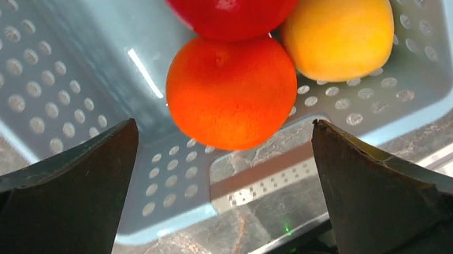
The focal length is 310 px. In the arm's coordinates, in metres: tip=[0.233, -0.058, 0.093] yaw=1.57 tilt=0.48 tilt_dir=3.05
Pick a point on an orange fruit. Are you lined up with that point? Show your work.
Orange fruit: at (232, 90)
Going straight down, the gripper lands at: (223, 116)
Gap right in the picture ~ 0.005 m
Gap up in the picture ~ 0.012 m
Picture right, in the arm's axes = (cos(yaw), sin(yaw)) = (cos(1.57), sin(1.57)) = (0.001, 1.000)
Picture up, in the arm's axes = (-sin(yaw), cos(yaw)) = (-1.000, 0.001)
Move = gap right * picture right + gap up * picture up = 0.005 * (0.001, 1.000) + 0.012 * (-1.000, 0.001) = (-0.012, 0.005) m
New position = tip + move = (0.233, -0.058) + (-0.012, 0.005) = (0.221, -0.053) m
Distance to move = sqrt((-0.012)**2 + 0.005**2) = 0.013 m
Lined up (within 0.02 m)? 0.013 < 0.02, so yes
